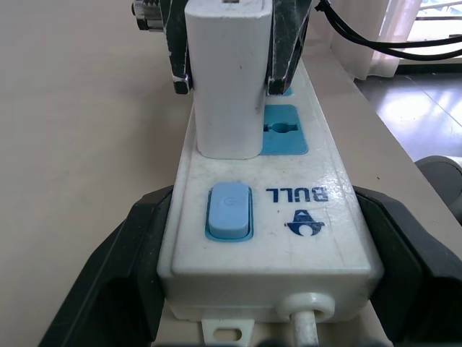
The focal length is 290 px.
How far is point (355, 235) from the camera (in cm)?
7.5
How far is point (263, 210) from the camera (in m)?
0.08
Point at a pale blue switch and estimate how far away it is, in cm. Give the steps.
Pixel: (229, 211)
Opposite edges: (207, 211), (251, 211)
Size in pixels = 251 - 207 = 44 px
Actual size ≈ 1.2 cm
Depth = focal length · actual size / size in pixels = 290 · 1.2 / 44 = 7.9 cm
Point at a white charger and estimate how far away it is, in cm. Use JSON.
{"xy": [229, 80], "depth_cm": 7.4}
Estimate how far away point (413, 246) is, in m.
0.06
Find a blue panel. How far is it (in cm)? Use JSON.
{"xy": [283, 130], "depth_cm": 11.5}
